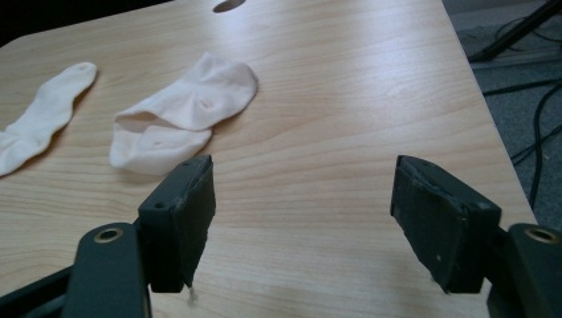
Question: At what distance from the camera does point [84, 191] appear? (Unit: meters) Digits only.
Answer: 0.206

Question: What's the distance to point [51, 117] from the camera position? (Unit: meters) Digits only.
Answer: 0.304

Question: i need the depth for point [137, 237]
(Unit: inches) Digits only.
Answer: 2.5

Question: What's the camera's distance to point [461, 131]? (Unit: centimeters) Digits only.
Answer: 15.6

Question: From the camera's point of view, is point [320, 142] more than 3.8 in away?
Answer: yes

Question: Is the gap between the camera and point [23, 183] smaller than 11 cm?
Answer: no

